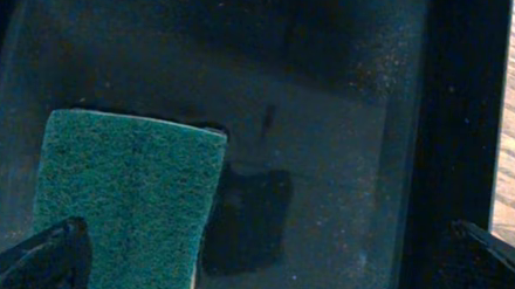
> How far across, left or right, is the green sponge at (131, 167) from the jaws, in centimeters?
4.2 cm left
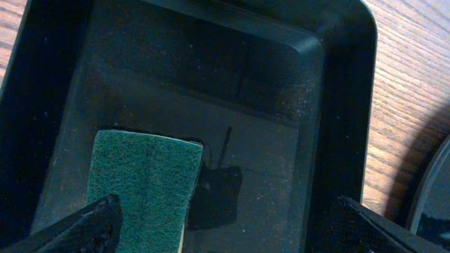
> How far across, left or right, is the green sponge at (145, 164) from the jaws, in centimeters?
4.2 cm left
